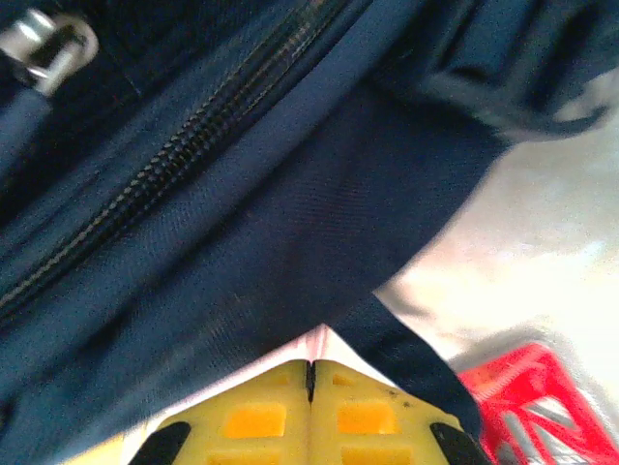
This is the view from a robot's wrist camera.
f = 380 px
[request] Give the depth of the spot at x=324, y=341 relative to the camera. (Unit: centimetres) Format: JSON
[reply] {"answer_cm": 18.5}
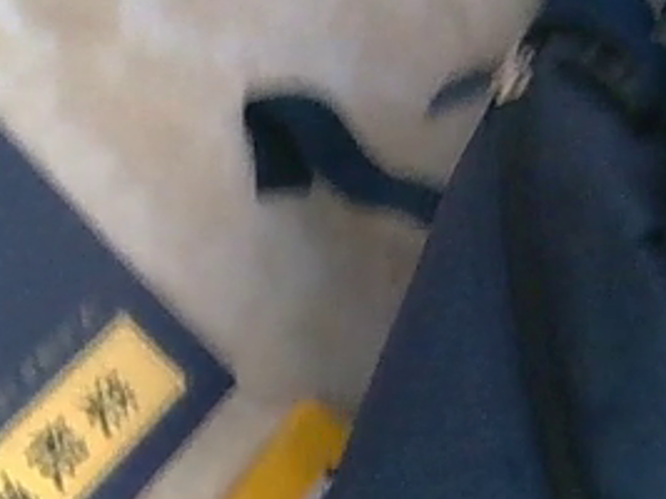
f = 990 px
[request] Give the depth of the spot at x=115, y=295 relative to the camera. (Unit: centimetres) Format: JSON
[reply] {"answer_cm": 33.1}
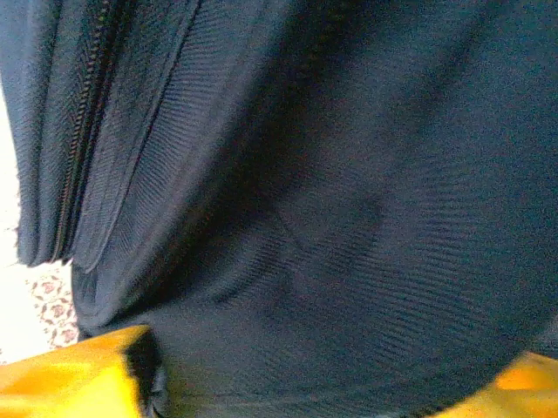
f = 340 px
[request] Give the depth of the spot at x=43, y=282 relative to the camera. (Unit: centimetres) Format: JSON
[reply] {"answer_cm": 73.1}
